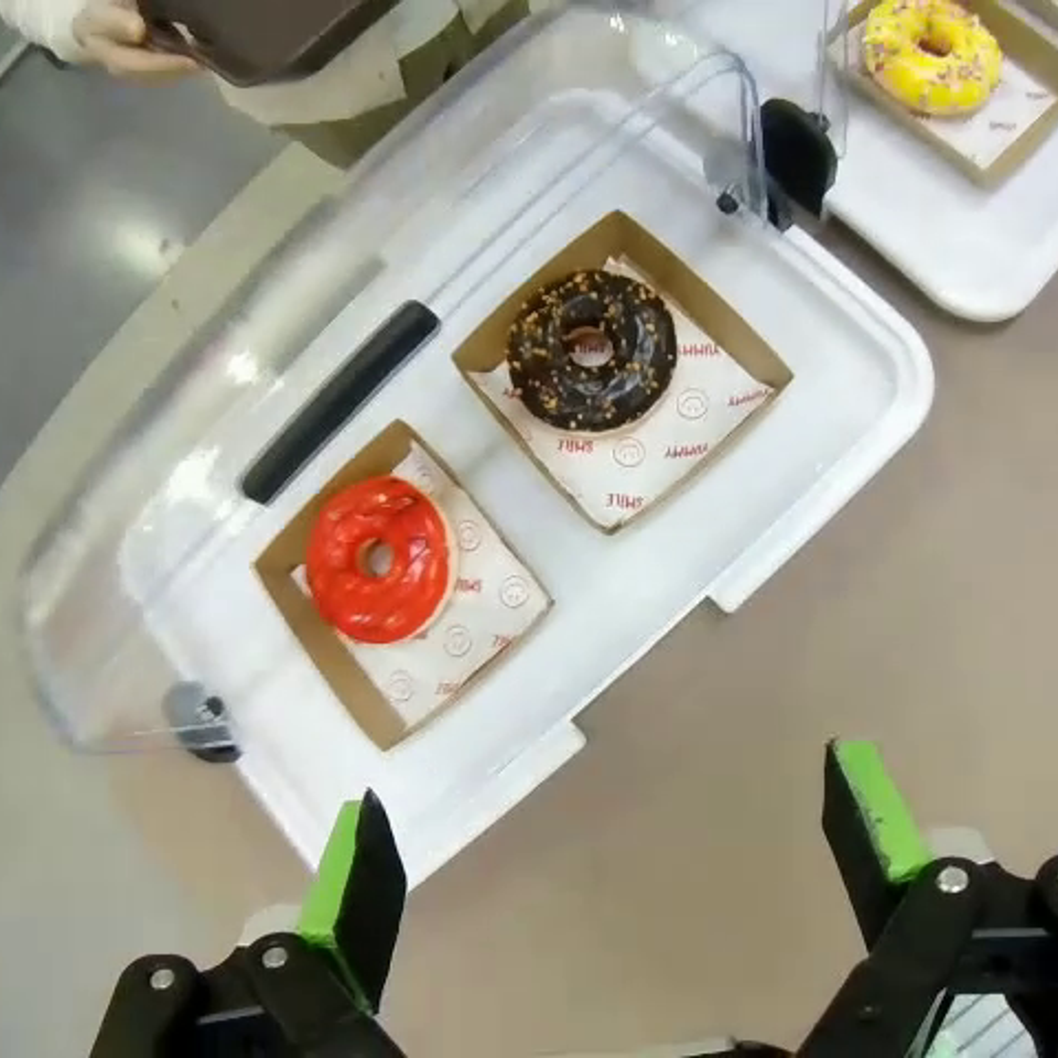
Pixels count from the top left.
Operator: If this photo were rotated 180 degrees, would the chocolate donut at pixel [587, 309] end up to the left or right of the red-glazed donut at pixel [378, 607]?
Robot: Left
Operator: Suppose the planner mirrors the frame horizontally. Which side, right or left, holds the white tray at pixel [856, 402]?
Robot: Left
